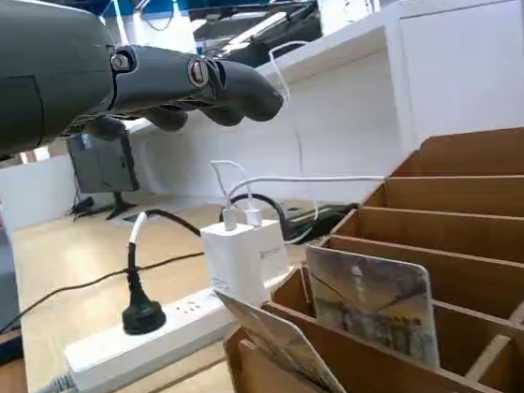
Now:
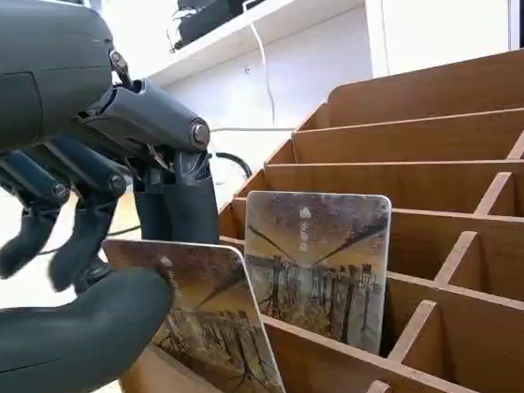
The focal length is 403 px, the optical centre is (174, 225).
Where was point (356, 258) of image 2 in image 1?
[406, 312]
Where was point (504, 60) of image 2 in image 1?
[516, 135]
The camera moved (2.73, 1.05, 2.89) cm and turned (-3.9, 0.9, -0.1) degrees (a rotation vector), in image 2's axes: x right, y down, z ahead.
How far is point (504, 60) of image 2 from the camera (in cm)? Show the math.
Same point in image 1: (516, 135)
Lens distortion: too large to triangulate
Depth ≈ 15.7 cm
